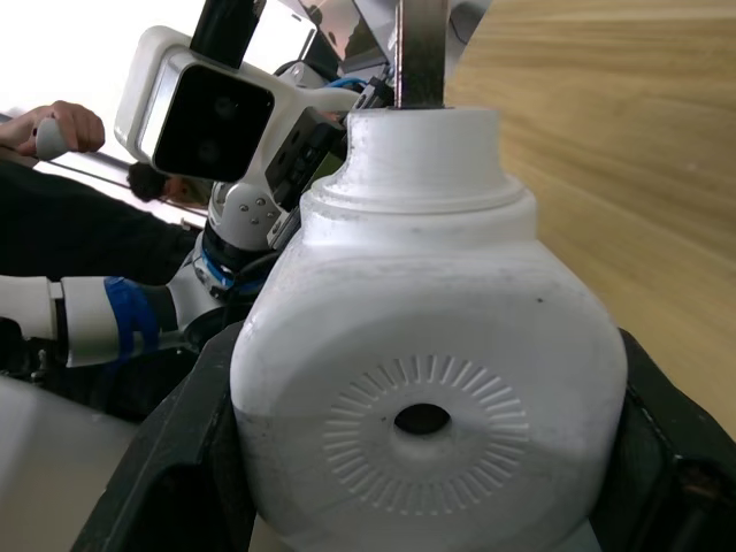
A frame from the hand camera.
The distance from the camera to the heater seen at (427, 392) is 2.5 inches.
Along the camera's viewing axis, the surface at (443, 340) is 2.4 inches out.
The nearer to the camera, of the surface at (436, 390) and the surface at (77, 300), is the surface at (436, 390).
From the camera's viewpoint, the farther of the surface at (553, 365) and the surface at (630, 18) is the surface at (630, 18).
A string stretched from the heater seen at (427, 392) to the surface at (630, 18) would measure 16.9 inches.
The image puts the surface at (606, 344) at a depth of 2.4 inches.
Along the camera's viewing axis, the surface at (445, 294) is 2.3 inches out.
